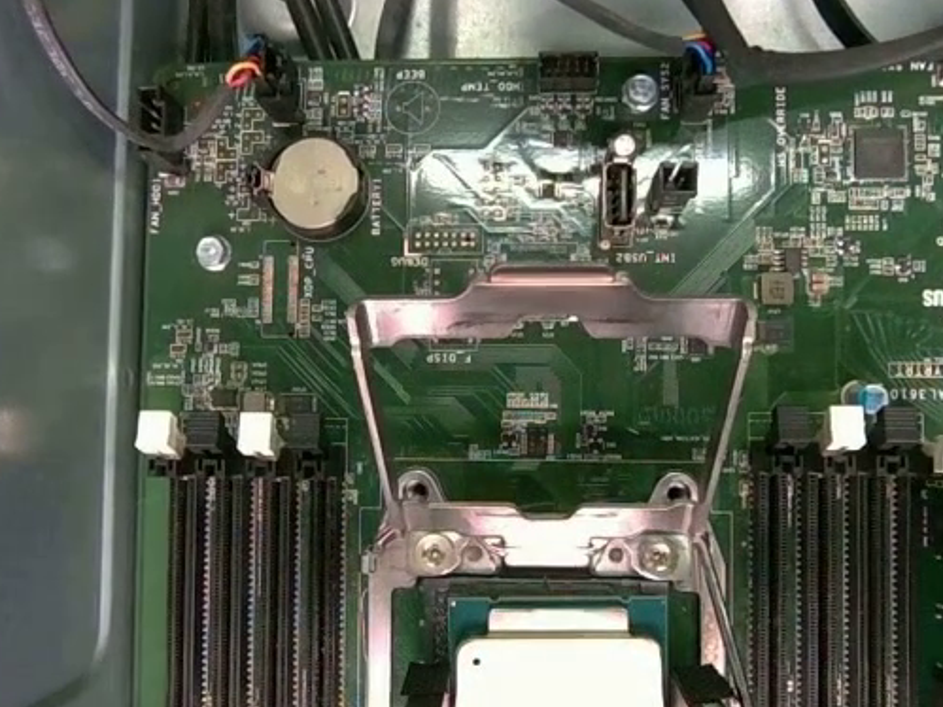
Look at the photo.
<question>Set the gripper width for the chip at pixel (879, 148): how wide is it, in cm?</question>
<answer>about 1.1 cm</answer>
